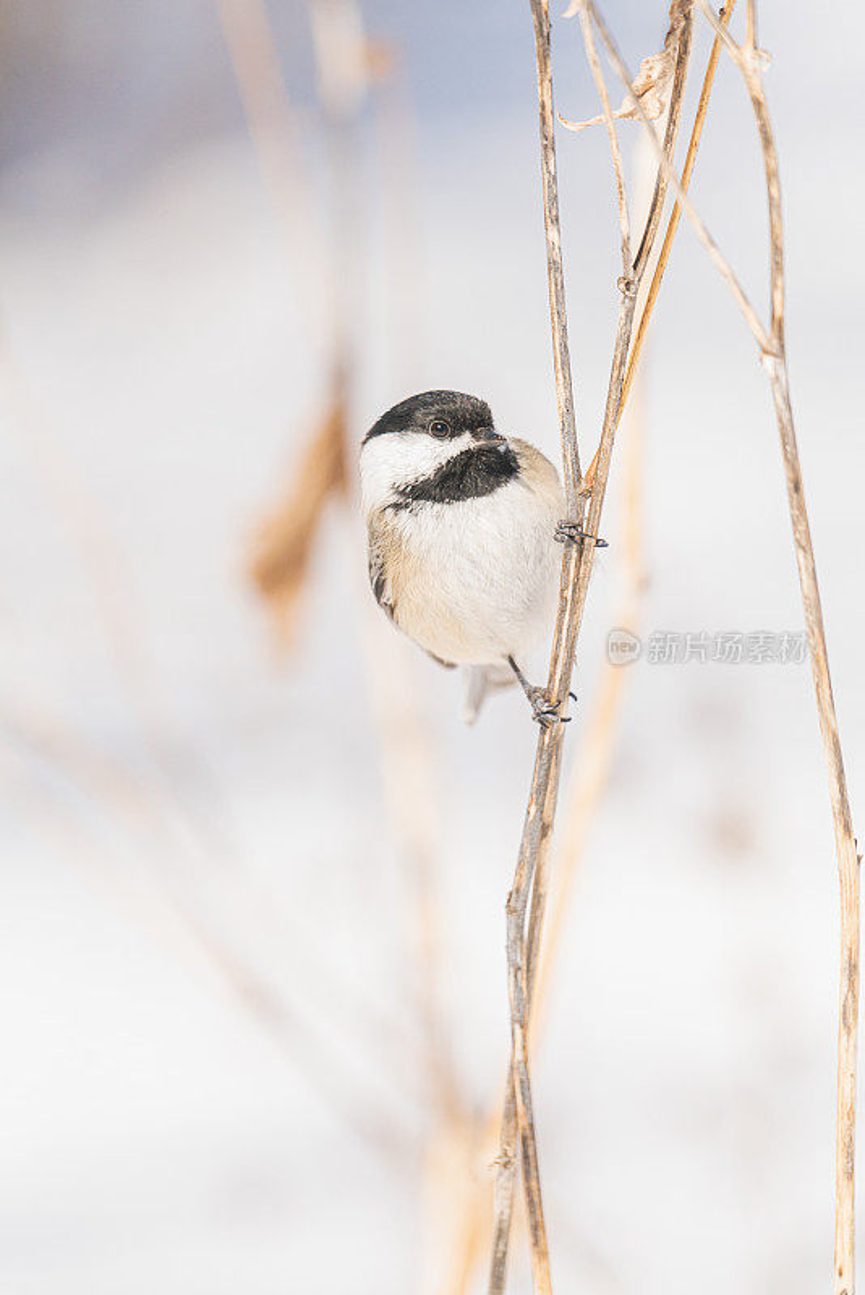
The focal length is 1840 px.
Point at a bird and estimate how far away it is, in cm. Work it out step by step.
Position in the image: (464, 539)
Opposite edges: (421, 394), (538, 721)
Apparent span = √((538 - 421)² + (721 - 394)²) = 347 px
Physical span ≈ 8.2 cm
Depth = focal length · physical span / apparent span = 1840 · 8.2 / 347 = 43.5 cm
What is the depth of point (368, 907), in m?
0.516
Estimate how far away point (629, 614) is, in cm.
39.7
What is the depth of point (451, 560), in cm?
43.2
